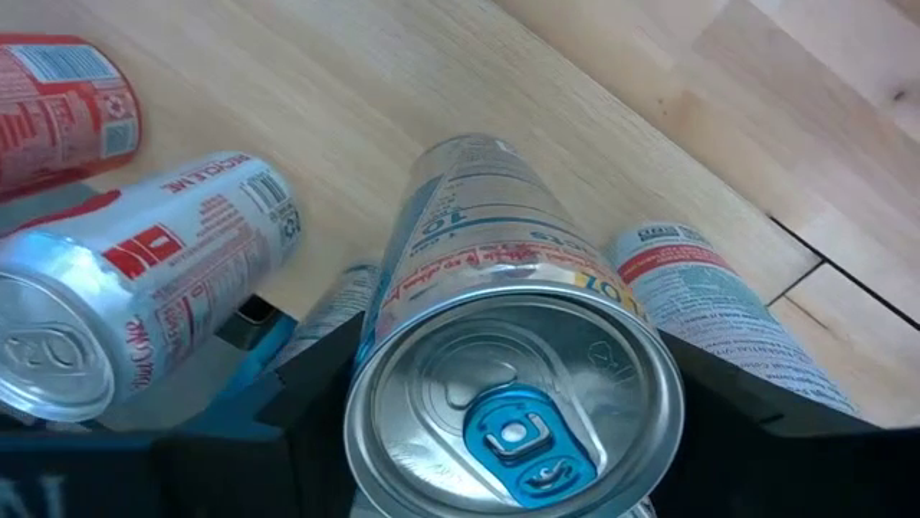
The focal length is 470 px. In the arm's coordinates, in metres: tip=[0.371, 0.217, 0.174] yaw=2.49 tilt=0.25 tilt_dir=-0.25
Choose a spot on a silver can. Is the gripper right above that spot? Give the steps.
Silver can: pixel (503, 331)
Spot straight below the gripper: (498, 338)
Gap right in the image ≈ 0.004 m
Gap up in the image ≈ 0.024 m
Image right, in the arm's axes = (cos(yaw), sin(yaw)) = (cos(2.49), sin(2.49)) = (-0.795, 0.606)
Image up, in the arm's axes = (-sin(yaw), cos(yaw)) = (-0.606, -0.795)
Move = gap right × image right + gap up × image up = 0.004 × (-0.795, 0.606) + 0.024 × (-0.606, -0.795) = (-0.018, -0.017) m
New position = tip + move = (0.371, 0.217) + (-0.018, -0.017) = (0.353, 0.200) m
Length of the move = √((-0.018)² + (-0.017)²) = 0.025 m
Lined up (within 0.02 m)? 0.025 ≥ 0.02, so no
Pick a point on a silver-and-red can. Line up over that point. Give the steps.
Silver-and-red can: pixel (145, 289)
Spot straight below the gripper: (498, 338)
Gap right in the image ≈ -0.110 m
Gap up in the image ≈ -0.007 m (measured in the arm's xy plane; from this camera angle, the point appears above the landing spot)
Image right, in the arm's axes = (cos(yaw), sin(yaw)) = (cos(2.49), sin(2.49)) = (-0.795, 0.606)
Image up, in the arm's axes = (-sin(yaw), cos(yaw)) = (-0.606, -0.795)
Move = gap right × image right + gap up × image up = -0.110 × (-0.795, 0.606) + (-0.007) × (-0.606, -0.795) = (0.092, -0.061) m
New position = tip + move = (0.371, 0.217) + (0.092, -0.061) = (0.463, 0.156) m
Length of the move = √(0.092² + (-0.061)²) = 0.110 m
Lined up before the move (within 0.02 m)? 0.110 ≥ 0.02, so no
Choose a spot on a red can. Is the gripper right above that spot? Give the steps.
Red can: pixel (65, 92)
Spot straight below the gripper: (498, 338)
Gap right in the image ≈ -0.192 m
Gap up in the image ≈ 0.042 m
Image right, in the arm's axes = (cos(yaw), sin(yaw)) = (cos(2.49), sin(2.49)) = (-0.795, 0.606)
Image up, in the arm's axes = (-sin(yaw), cos(yaw)) = (-0.606, -0.795)
Move = gap right × image right + gap up × image up = -0.192 × (-0.795, 0.606) + 0.042 × (-0.606, -0.795) = (0.127, -0.150) m
New position = tip + move = (0.371, 0.217) + (0.127, -0.150) = (0.498, 0.067) m
Length of the move = √(0.127² + (-0.150)²) = 0.197 m
Lined up (within 0.02 m)? 0.197 ≥ 0.02, so no
